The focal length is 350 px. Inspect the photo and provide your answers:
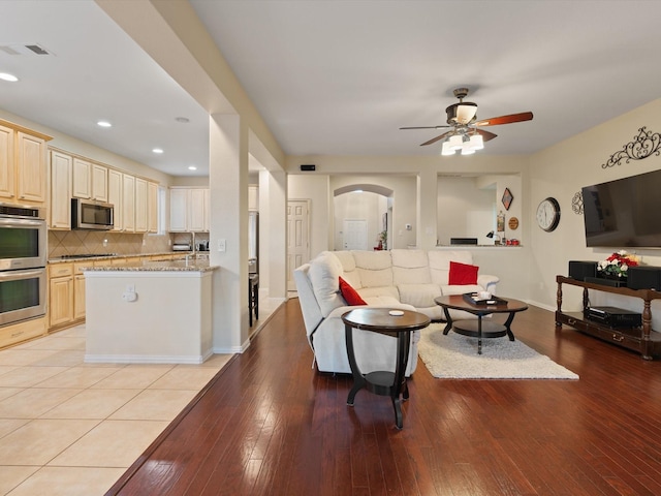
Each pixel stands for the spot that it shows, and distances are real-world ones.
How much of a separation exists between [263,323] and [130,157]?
4039 millimetres

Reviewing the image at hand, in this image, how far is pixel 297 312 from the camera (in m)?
5.64

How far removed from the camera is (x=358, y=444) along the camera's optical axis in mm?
1990

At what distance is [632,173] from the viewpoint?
421 cm

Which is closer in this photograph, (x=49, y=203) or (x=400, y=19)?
(x=400, y=19)

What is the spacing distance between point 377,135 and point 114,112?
11.3ft

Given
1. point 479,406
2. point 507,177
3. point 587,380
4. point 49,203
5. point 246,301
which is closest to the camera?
point 479,406

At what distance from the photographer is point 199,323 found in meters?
3.28

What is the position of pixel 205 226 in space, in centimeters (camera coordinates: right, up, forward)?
(-275, 46, 763)

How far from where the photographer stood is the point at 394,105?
4062 mm

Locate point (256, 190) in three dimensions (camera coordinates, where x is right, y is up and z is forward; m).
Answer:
(-1.60, 1.24, 7.53)

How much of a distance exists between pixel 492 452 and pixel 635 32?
3195 millimetres

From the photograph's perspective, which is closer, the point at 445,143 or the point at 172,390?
the point at 172,390

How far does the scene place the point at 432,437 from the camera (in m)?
2.07

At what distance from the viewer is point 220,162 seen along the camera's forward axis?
357 cm

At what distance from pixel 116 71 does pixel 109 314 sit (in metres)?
2.24

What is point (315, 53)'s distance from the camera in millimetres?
2928

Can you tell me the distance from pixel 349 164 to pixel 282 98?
2.74 metres

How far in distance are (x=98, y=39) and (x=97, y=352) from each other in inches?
107

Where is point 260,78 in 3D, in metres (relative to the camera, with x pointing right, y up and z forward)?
(-0.68, 1.65, 3.38)

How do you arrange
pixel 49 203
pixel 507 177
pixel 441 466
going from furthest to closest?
pixel 507 177 > pixel 49 203 > pixel 441 466

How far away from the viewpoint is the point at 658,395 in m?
2.62
